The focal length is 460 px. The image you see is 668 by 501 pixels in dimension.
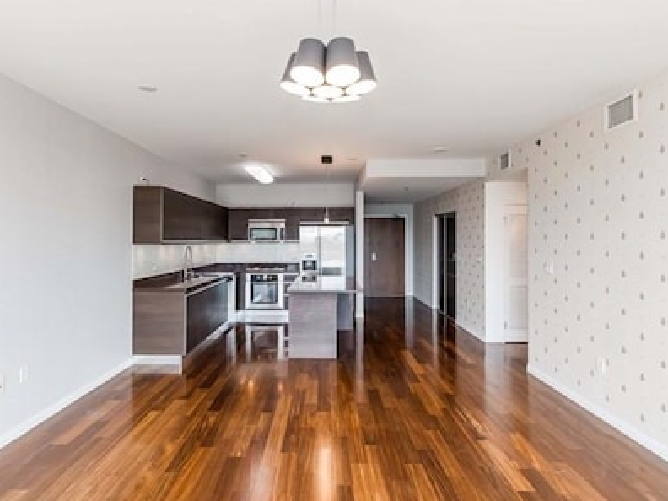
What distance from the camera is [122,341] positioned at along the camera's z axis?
485 centimetres

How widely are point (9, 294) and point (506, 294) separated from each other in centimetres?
557

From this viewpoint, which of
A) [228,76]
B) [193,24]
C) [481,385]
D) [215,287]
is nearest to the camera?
[193,24]

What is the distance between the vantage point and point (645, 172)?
3250mm

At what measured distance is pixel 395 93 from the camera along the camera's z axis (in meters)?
3.53

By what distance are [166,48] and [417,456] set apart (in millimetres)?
2961

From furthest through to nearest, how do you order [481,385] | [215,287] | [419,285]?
1. [419,285]
2. [215,287]
3. [481,385]

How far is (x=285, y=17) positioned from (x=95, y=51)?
4.10 feet

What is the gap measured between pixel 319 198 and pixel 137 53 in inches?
241

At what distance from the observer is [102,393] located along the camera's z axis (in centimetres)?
412

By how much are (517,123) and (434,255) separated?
506 centimetres

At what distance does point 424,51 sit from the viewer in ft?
9.07

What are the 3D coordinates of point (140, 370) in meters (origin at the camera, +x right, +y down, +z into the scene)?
(-2.11, 1.31, 4.95)

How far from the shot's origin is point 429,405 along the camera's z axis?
3894 millimetres

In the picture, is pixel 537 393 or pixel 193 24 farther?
pixel 537 393

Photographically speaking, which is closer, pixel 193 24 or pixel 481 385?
pixel 193 24

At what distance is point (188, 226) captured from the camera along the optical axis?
6.02m

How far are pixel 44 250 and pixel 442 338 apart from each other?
5099 mm

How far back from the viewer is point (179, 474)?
2.69m

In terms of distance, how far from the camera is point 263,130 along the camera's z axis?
4635 mm

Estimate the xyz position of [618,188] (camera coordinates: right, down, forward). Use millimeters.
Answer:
(2170, -475, 3548)

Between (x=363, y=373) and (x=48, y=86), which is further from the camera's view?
(x=363, y=373)

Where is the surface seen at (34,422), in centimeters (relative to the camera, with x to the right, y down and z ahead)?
(-223, 128, 336)
